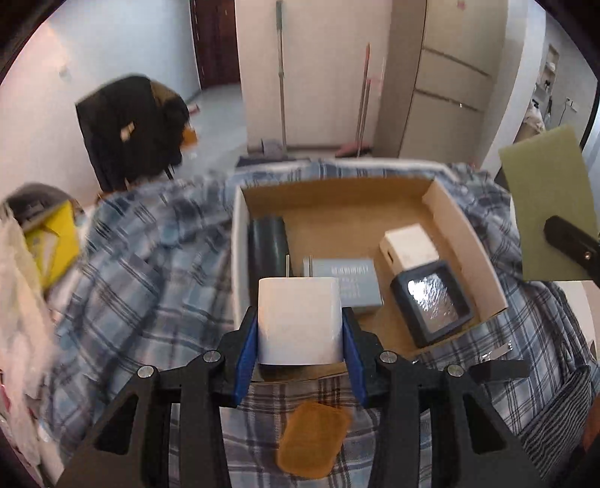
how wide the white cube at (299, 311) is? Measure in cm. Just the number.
4.0
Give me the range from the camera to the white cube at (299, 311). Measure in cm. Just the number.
10.7
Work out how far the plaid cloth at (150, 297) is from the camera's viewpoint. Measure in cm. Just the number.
19.0
